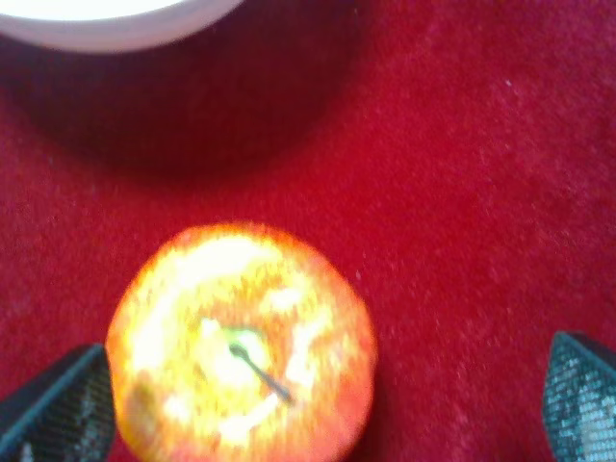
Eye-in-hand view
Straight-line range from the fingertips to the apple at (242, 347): 0.031 m.
